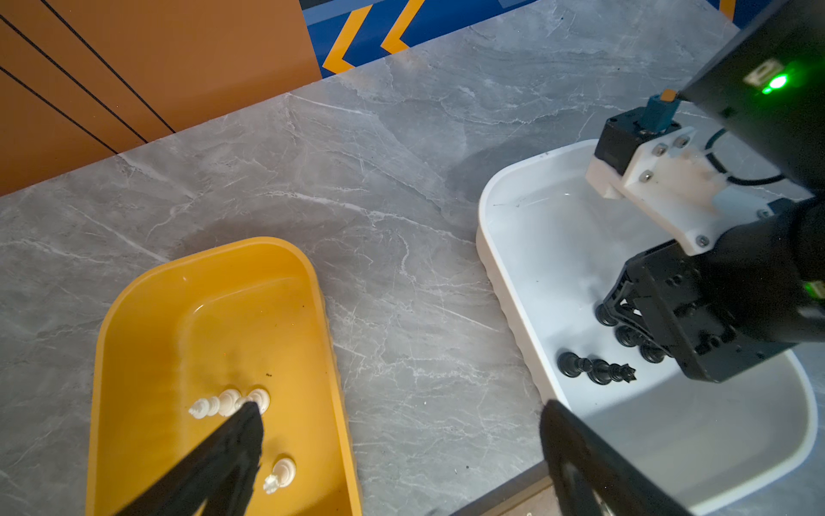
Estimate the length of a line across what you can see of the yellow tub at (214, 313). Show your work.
Actual size ≈ 17.4 cm
Opposite edges: (94, 376), (340, 376)
Apparent size = 340 - 94 = 246 px
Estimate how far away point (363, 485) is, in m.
0.235
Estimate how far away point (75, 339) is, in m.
0.279
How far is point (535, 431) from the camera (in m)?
0.244
